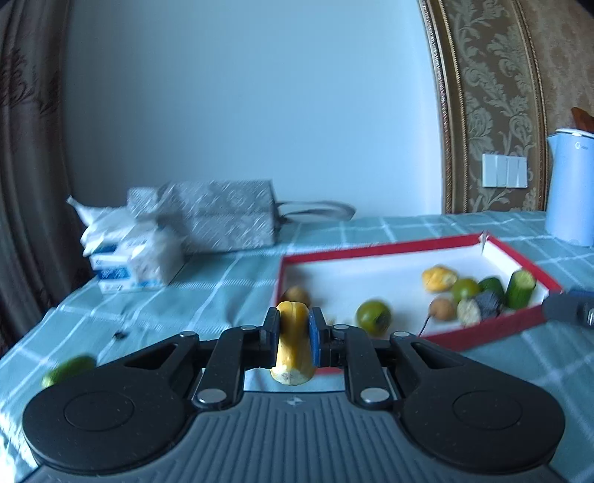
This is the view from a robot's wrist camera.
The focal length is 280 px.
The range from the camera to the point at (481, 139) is 0.568 meters.
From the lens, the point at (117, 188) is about 0.796 meters away.
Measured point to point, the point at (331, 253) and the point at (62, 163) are 1.036 meters apart.
